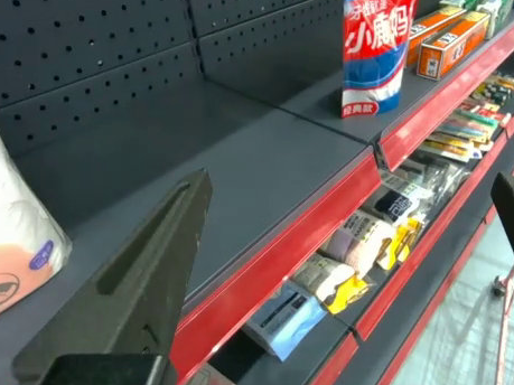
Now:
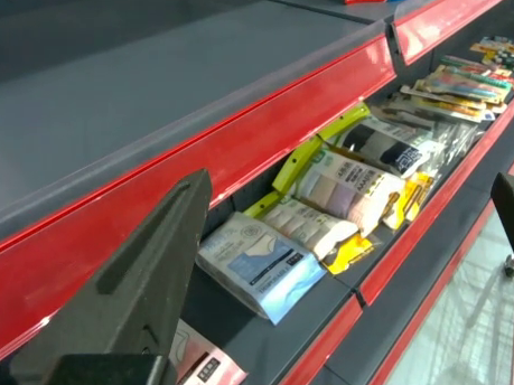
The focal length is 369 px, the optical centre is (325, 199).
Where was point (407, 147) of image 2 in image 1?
[398, 196]
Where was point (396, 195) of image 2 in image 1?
[389, 240]
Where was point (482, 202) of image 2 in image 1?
[473, 225]
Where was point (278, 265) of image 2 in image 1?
[285, 308]
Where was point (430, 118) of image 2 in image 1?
[421, 160]
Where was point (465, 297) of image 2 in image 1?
[455, 315]
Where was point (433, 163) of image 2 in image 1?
[423, 208]
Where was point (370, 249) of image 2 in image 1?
[365, 289]
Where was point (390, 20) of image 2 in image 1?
[377, 140]
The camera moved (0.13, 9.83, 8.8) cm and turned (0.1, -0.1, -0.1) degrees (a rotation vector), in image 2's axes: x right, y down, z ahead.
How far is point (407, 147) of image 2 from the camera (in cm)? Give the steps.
Match in image 1: (398, 196)
Lens distortion: small
Corrected for the turn = (398, 196) rotated by (-0.1, 0.1, 0.1) degrees = (399, 197)
Disparity in y = 197 − 147 = 50 px
Pixels from centre = 197 − 199 = -2 px
Depth = (focal length × move down − pixels from centre × move ahead) / disparity = (369 × 9.83 − (-2) × 8.8) / 50 = (3627.27 − (-17.6)) / 50 = 3644.87 / 50 = 72.9 cm
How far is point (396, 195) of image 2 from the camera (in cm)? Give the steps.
Match in image 1: (389, 240)
Lens distortion: small
Corrected for the turn = (389, 240) rotated by (-0.1, 0.1, 0.1) degrees = (390, 241)
Disparity in y = 241 − 195 = 46 px
Pixels from centre = 241 − 199 = 42 px
Depth = (focal length × move down − pixels from centre × move ahead) / disparity = (369 × 9.83 − 42 × 8.8) / 46 = (3627.27 − 369.6) / 46 = 3257.67 / 46 = 70.8 cm
